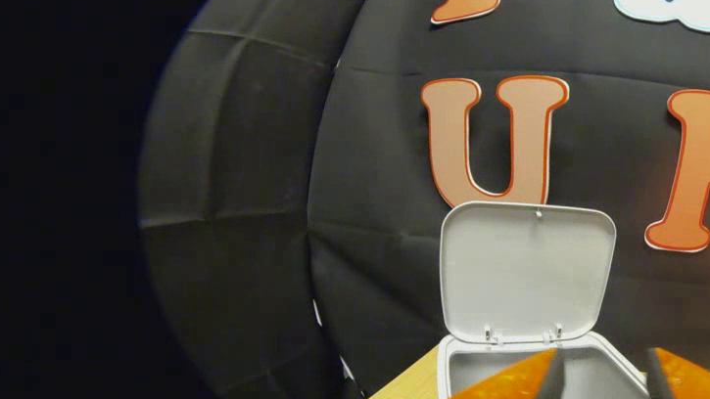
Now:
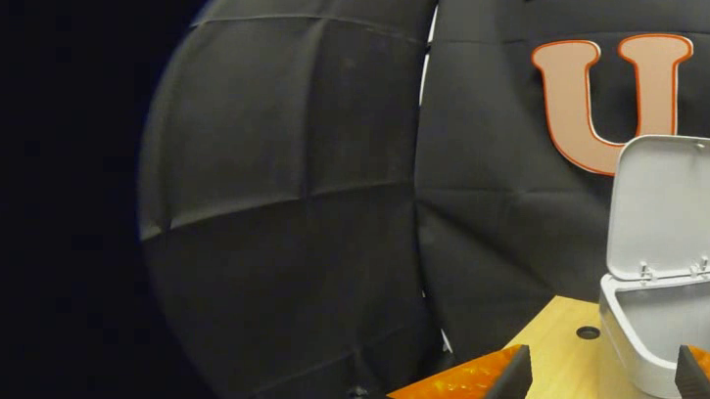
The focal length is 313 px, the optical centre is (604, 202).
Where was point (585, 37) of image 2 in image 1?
[470, 75]
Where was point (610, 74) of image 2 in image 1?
[492, 116]
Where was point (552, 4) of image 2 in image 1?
[453, 35]
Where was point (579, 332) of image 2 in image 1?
hidden
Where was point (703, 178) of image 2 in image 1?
[549, 246]
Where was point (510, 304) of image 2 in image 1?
[401, 342]
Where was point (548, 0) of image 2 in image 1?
[450, 30]
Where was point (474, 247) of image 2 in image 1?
[363, 283]
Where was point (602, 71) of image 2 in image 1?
[483, 113]
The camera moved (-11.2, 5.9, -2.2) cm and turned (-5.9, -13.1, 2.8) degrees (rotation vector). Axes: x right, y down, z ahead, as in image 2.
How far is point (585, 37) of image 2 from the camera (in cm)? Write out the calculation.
Match in image 1: (470, 75)
Lens distortion: too large to triangulate
Estimated depth: about 58.9 cm
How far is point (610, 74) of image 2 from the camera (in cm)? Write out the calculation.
Match in image 1: (492, 116)
Lens distortion: too large to triangulate
Estimated depth: about 59.4 cm
